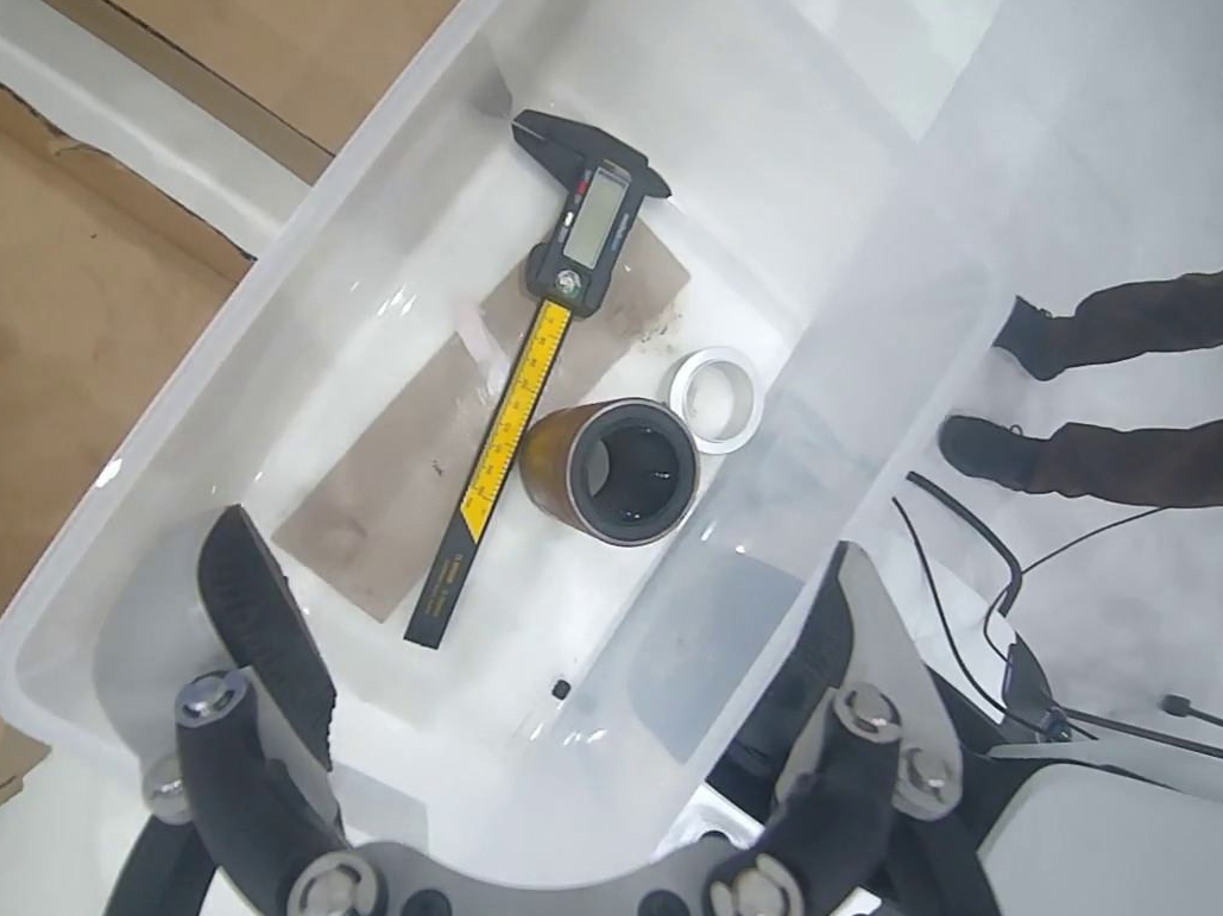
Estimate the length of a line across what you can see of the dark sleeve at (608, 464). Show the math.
Actual size ~ 4.9 cm
Edges: (598, 403), (622, 546)
Size in pixels = sqrt((622 - 598)**2 + (546 - 403)**2) = 145 px
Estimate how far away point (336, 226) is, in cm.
15.2
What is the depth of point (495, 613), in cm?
26.3
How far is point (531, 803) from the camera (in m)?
0.254
